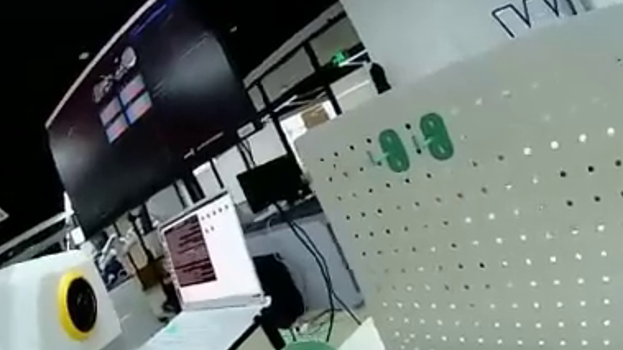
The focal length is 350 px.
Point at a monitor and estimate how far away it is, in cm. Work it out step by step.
Location: (211, 265)
Edge pixels: (192, 207), (223, 304)
Apparent size = √((223 − 192)² + (304 − 207)²) = 102 px
Real size ≈ 23.5 cm
Depth = focal length × real size / apparent size = 350 × 23.5 / 102 = 80.6 cm
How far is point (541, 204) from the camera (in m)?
0.254
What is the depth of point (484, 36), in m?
2.140
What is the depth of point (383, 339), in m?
0.494
